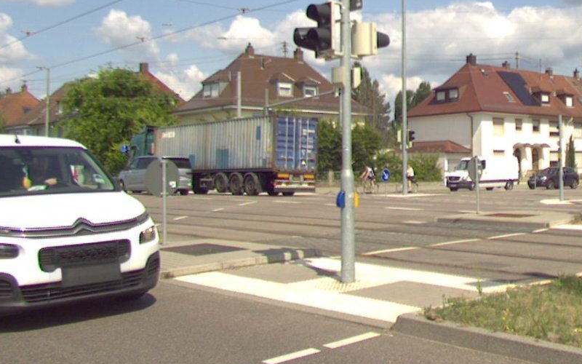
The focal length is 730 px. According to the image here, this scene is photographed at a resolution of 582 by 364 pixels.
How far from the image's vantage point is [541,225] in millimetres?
14209

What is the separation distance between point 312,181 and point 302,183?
531mm

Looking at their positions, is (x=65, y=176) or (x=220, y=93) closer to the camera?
(x=65, y=176)

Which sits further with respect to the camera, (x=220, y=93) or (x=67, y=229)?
(x=220, y=93)

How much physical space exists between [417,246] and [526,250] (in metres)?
1.81

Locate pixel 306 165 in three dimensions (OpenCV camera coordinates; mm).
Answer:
(804, -720, 33856)

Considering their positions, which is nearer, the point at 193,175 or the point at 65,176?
the point at 65,176

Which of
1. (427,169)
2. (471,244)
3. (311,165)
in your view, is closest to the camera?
(471,244)

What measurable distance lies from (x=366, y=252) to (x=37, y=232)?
5.13m

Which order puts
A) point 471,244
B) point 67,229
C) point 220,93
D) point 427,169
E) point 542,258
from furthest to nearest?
point 220,93 → point 427,169 → point 471,244 → point 542,258 → point 67,229

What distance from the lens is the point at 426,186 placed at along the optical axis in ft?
181

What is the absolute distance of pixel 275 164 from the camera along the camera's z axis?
33.7m

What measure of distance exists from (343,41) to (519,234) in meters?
6.85

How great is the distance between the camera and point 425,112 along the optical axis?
66.8 meters

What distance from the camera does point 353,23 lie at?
8.47 m

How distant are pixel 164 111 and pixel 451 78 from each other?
27.5 m

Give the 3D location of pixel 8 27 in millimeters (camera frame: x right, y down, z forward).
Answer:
(-9262, -5101, 26591)

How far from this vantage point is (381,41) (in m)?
8.65

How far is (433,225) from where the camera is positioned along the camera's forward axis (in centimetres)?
1616

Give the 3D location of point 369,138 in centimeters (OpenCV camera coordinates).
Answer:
(595, -311, 5426)

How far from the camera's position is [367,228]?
1579cm

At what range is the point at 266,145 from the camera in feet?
113

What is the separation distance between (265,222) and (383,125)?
137 ft
